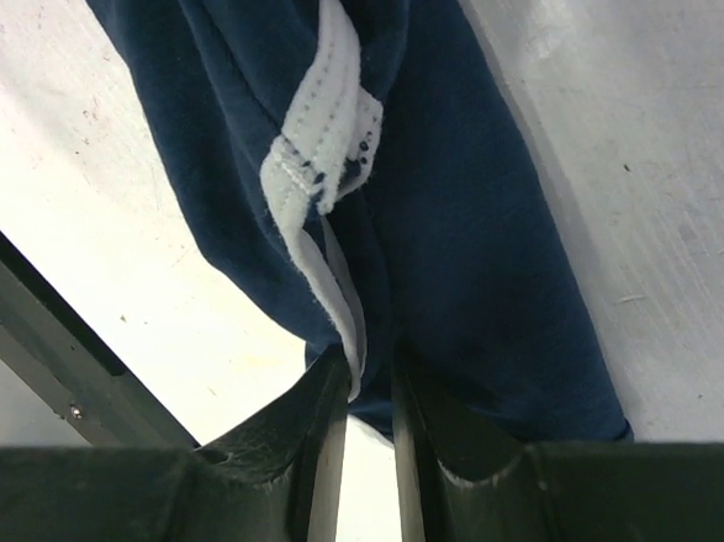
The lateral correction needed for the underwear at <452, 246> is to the right.
